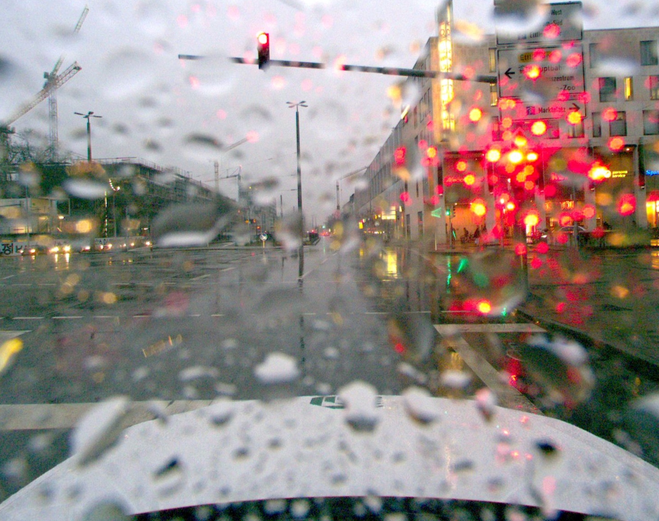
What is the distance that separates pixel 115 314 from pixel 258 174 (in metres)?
32.0

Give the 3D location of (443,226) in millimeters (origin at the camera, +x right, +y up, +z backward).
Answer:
(11653, 3466, -44562)

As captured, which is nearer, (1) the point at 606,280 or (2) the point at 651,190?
(1) the point at 606,280

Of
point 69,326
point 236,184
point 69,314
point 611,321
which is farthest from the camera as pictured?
point 236,184

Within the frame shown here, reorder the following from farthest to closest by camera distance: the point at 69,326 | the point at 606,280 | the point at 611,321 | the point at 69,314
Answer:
the point at 606,280 → the point at 69,314 → the point at 69,326 → the point at 611,321

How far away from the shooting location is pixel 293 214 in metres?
40.0

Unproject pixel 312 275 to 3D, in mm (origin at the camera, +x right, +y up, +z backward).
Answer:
(-560, -450, -14986)

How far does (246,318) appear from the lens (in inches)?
299

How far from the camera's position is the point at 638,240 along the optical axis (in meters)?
23.1

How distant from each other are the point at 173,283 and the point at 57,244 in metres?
65.4

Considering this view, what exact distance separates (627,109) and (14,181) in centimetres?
9043

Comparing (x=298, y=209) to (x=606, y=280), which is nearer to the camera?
(x=606, y=280)

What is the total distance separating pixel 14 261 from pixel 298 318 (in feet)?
242

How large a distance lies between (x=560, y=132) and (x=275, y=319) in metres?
45.4

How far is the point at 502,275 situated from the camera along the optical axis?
43.8 ft

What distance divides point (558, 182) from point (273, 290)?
32.5 m

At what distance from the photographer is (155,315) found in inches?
324

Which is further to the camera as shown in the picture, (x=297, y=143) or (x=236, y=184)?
(x=297, y=143)

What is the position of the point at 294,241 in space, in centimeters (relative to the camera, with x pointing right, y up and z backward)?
(-343, 199, -4471)

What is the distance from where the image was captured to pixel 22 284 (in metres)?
12.9

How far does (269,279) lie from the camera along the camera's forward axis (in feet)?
131

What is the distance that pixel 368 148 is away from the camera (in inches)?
2171

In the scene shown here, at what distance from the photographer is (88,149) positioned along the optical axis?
46593mm
